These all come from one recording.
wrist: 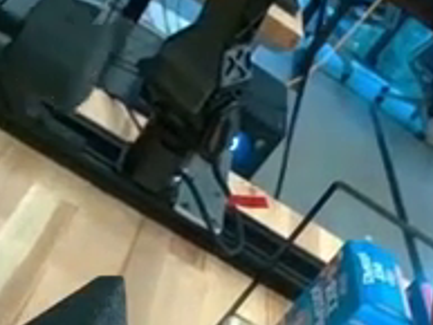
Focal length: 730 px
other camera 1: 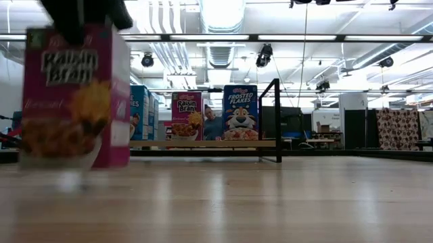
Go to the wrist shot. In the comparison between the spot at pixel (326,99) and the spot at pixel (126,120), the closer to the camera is the spot at pixel (126,120).
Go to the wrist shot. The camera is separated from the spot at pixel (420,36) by 13 ft.
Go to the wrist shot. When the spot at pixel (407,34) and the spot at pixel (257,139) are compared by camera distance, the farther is the spot at pixel (407,34).
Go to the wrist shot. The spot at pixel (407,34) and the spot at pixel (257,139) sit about 8 ft from each other.
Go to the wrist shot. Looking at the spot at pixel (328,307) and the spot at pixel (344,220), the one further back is the spot at pixel (344,220).
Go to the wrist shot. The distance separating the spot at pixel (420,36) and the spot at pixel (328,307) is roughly 13 ft.
